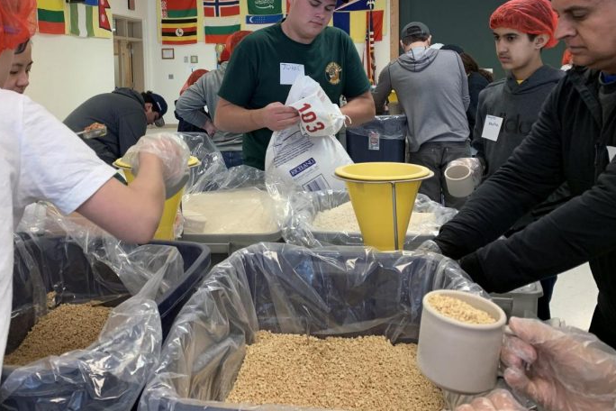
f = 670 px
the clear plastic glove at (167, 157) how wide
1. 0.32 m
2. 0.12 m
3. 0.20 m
2
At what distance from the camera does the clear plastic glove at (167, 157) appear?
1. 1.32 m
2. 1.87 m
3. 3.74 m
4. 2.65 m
1
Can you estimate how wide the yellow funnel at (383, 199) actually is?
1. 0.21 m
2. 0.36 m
1
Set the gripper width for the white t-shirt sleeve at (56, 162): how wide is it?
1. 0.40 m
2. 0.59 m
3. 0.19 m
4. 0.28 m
3
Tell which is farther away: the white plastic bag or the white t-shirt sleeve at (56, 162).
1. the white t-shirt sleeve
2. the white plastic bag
2
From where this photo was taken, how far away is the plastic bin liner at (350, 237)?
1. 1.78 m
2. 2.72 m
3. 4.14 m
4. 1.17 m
1
